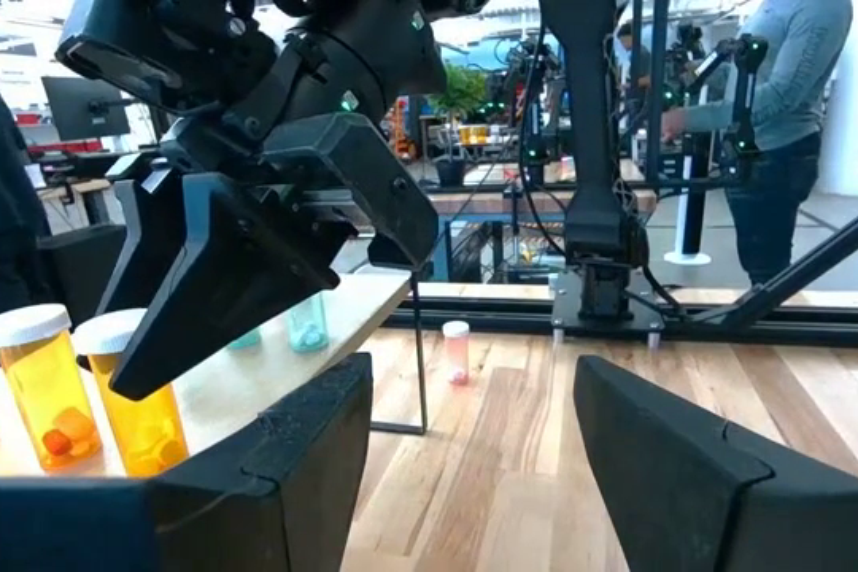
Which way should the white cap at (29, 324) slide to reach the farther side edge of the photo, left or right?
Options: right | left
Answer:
right
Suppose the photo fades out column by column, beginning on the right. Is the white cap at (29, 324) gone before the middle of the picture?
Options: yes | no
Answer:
no
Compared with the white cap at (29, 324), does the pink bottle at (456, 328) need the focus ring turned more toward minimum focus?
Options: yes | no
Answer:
no
